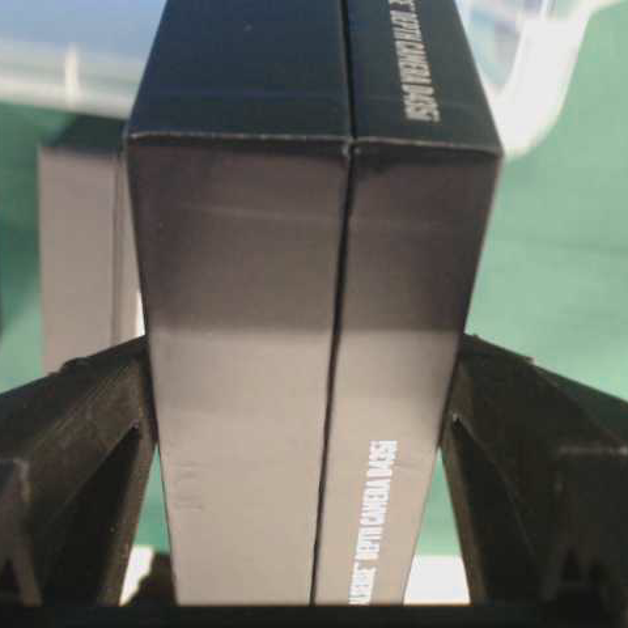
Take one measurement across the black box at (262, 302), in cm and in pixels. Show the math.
Actual size ~ 4.7 cm
Endpoints: (144, 302), (469, 302)
Size in pixels = 469 - 144 = 325 px
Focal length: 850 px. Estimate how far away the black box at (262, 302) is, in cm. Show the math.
Depth = focal length * actual size / size in pixels = 850 * 4.7 / 325 = 12.3 cm
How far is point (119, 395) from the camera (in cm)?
13.3
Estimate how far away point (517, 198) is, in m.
0.44
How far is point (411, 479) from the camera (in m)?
0.15
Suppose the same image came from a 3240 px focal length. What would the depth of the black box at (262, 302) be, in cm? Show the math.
Depth = focal length * actual size / size in pixels = 3240 * 4.7 / 325 = 46.9 cm
